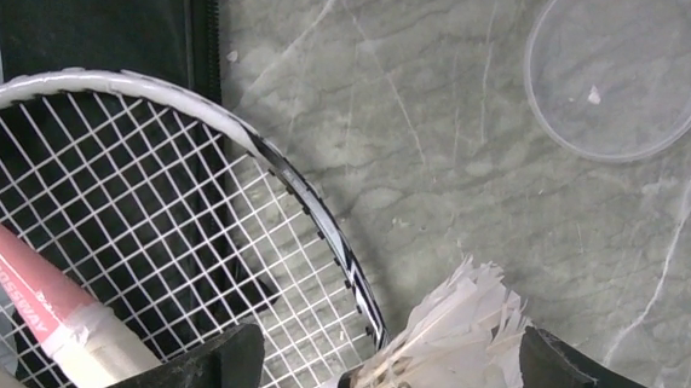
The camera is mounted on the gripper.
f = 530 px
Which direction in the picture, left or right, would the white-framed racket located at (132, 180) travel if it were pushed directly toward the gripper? Right
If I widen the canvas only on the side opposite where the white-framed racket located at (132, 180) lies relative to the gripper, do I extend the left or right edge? Right
